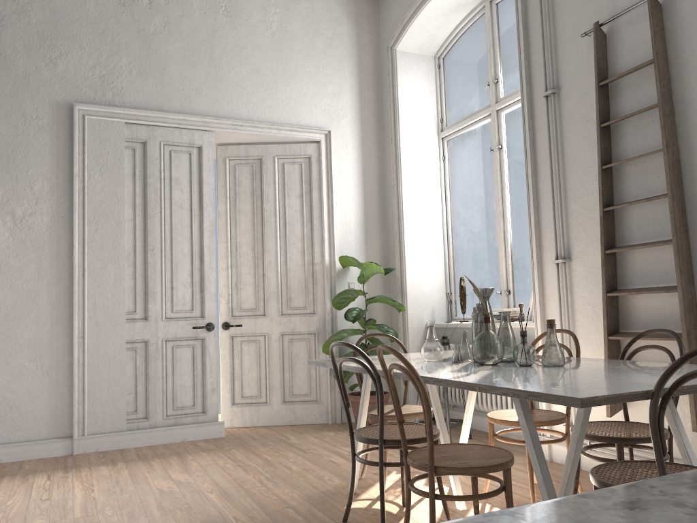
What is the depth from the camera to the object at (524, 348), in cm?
281.5
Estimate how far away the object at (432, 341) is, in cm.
331.2
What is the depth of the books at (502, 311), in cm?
511.9
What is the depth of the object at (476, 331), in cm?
312.8
